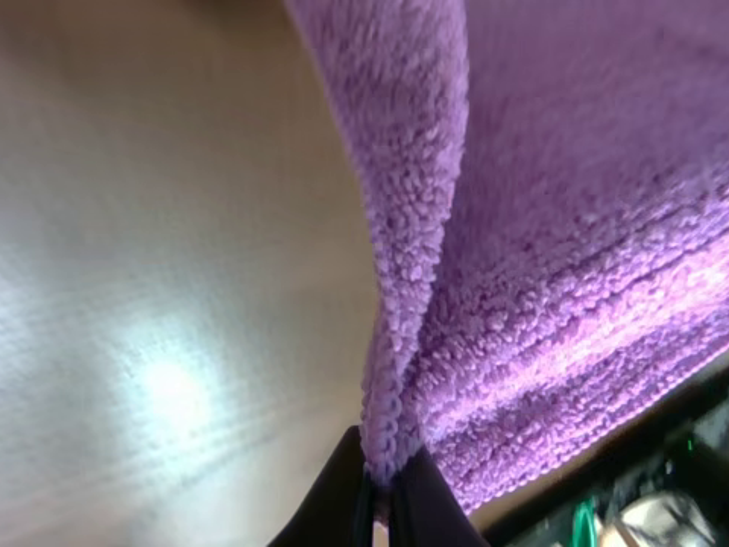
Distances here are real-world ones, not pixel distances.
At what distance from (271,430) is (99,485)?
0.074 meters

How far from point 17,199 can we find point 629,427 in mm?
517

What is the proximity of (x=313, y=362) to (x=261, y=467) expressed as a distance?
0.206 feet

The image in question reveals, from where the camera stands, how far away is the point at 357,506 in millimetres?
64

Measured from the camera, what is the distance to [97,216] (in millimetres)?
162

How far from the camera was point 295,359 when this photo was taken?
0.229 meters

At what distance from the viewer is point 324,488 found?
0.068 meters

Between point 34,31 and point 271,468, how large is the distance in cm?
20.7

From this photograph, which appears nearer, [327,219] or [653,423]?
[327,219]

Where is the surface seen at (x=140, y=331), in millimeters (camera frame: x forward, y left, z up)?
(186, 84, -22)

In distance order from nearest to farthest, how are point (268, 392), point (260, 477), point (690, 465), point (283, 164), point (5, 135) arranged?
point (5, 135), point (283, 164), point (268, 392), point (260, 477), point (690, 465)

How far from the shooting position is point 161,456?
215 mm

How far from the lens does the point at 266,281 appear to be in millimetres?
205

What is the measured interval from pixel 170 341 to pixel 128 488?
7.4 cm

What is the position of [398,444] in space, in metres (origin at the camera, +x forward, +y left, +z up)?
(0.079, -0.005, -0.027)

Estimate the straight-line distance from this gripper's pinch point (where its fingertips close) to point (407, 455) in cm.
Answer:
1.9

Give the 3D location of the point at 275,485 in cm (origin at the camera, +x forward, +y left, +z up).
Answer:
(25.8, 4.6, -11.1)

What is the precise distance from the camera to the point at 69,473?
19.6 cm

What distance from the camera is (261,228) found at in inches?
7.62

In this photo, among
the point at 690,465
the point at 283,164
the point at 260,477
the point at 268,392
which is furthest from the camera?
the point at 690,465

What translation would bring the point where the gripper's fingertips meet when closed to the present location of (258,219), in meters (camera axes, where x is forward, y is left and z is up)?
(0.096, 0.042, 0.055)

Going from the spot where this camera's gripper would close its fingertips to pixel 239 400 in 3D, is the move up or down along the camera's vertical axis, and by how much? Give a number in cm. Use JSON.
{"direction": "down", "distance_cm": 2.3}

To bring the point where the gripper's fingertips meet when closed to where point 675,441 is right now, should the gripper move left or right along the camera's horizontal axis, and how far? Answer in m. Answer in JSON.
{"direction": "right", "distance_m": 0.300}

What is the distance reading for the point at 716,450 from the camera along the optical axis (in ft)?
1.484

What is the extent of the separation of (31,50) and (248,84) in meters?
0.061

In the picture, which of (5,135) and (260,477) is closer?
(5,135)

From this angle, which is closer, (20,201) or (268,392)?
(20,201)
